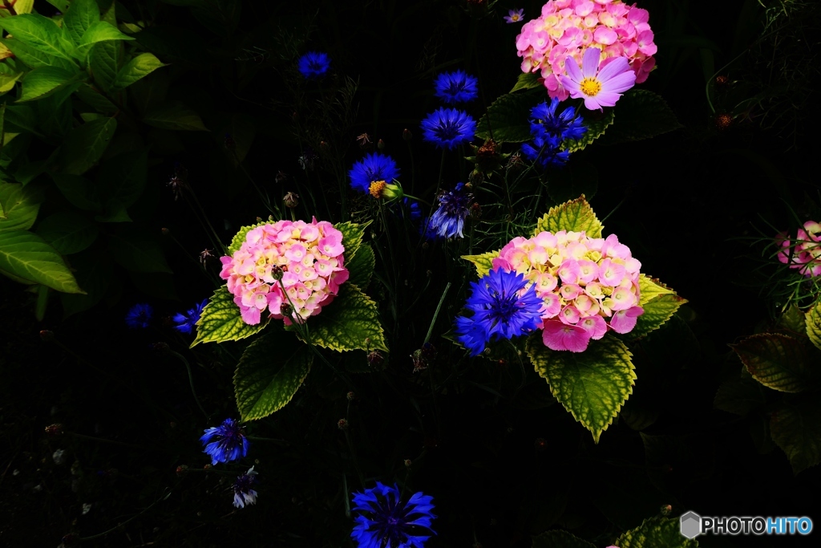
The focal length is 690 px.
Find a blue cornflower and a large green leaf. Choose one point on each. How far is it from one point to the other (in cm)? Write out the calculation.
Blue cornflower: pixel (499, 310), depth ≈ 54.2 cm
Large green leaf: pixel (587, 379), depth ≈ 56.6 cm
Difference across the image ≈ 9.5 cm
Depth difference = 56.6 - 54.2 = 2.4 cm
Straight-line distance = sqrt(difference across the image^2 + depth difference^2) = sqrt(9.5^2 + 2.4^2) = 9.8 cm
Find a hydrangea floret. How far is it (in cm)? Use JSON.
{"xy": [577, 284], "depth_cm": 56.5}
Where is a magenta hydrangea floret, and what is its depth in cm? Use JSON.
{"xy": [286, 270], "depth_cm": 64.2}
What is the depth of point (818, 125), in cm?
89.0
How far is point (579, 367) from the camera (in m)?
0.58
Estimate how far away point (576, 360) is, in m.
0.58
